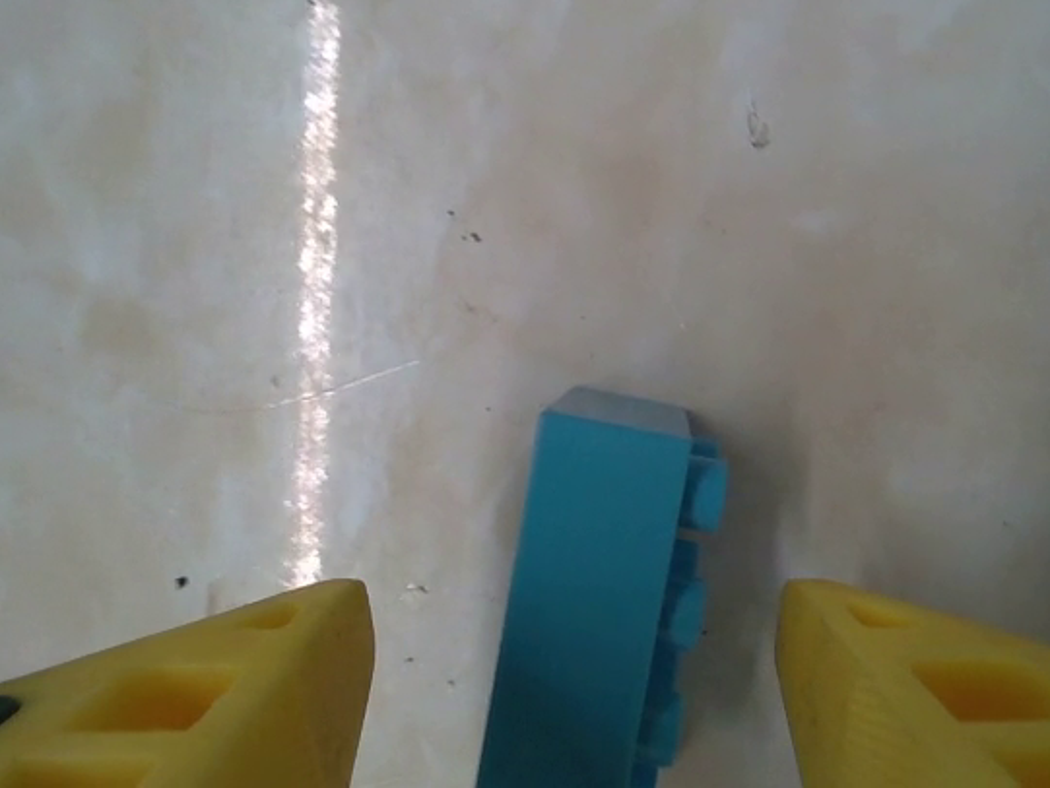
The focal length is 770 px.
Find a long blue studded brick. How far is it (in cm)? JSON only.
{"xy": [606, 592], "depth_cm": 9.4}
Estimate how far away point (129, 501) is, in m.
0.135
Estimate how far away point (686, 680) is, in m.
0.124
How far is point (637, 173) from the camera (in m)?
0.123
